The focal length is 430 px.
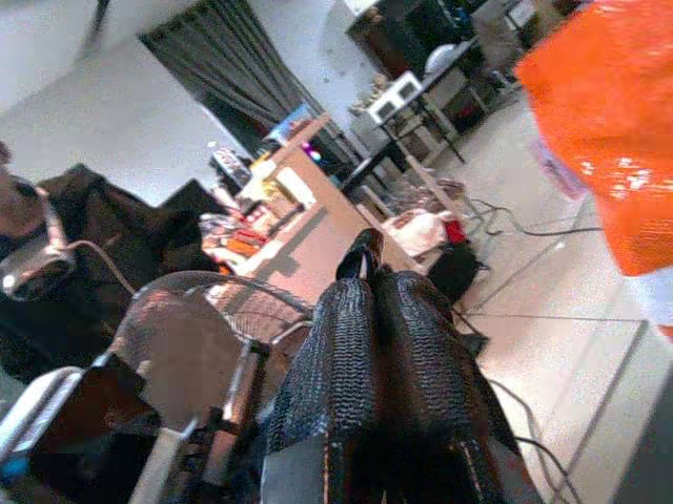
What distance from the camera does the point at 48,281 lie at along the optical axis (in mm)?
846

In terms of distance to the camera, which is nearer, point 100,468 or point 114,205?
point 100,468

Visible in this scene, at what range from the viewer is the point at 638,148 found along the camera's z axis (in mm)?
172

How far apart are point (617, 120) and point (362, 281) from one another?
0.15m

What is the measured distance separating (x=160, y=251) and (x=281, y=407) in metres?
0.94

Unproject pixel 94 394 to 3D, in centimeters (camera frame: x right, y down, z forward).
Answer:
(-7.5, 4.6, 13.2)

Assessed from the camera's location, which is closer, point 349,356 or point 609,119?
point 349,356

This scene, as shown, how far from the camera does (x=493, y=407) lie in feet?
0.21

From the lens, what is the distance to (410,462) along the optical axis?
5.9 cm

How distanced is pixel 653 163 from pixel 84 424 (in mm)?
227

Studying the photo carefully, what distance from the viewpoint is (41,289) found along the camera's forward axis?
2.787 feet

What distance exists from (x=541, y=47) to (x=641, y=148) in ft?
0.21

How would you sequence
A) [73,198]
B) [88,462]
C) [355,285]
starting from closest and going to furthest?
[355,285] → [88,462] → [73,198]

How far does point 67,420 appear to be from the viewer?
0.13m

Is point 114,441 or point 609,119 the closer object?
point 114,441

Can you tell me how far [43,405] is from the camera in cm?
13.3

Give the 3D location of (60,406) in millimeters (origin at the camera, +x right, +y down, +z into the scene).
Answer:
(-83, 48, 129)

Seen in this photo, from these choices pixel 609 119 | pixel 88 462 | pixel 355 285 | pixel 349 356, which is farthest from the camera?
pixel 609 119

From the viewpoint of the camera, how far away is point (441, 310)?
81mm

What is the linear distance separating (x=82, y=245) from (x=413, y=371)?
0.95m

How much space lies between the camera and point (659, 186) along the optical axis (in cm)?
17.4

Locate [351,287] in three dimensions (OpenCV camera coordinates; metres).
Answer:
(0.003, 0.008, 0.083)

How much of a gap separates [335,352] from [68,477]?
0.10 m
